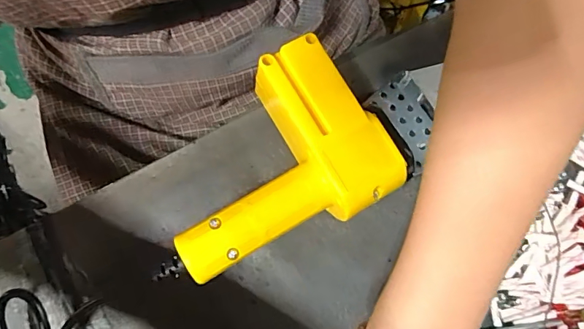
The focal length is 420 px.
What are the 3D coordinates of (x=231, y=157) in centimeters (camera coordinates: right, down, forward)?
(-4.5, -0.5, 30.8)

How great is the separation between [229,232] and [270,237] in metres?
0.025

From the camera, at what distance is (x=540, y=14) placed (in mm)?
167

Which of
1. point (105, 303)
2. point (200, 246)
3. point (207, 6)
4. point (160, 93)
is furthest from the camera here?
point (160, 93)

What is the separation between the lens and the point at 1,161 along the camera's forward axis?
3.469ft

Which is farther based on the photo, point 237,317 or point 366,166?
point 237,317

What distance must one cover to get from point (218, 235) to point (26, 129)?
1.063m

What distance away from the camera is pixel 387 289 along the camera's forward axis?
21.6 cm

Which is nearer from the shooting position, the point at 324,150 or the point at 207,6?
the point at 324,150

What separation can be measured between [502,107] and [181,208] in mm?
216

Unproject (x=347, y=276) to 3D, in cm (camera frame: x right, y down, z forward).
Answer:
(3.9, 8.0, 29.9)

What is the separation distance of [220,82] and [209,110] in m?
0.071

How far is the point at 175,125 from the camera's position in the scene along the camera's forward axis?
453 mm

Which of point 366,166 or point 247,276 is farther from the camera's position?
point 247,276

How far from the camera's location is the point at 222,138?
31.0 centimetres

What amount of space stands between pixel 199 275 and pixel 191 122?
242mm

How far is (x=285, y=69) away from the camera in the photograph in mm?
264

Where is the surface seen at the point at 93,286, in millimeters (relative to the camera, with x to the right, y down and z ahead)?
(-137, 84, 289)

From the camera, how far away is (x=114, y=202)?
0.991 feet

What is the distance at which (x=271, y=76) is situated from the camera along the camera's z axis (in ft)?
0.861

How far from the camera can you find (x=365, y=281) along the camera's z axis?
298 mm

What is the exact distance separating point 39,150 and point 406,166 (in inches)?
43.16

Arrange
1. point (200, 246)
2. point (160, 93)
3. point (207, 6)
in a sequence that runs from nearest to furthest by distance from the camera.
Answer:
point (200, 246) < point (207, 6) < point (160, 93)
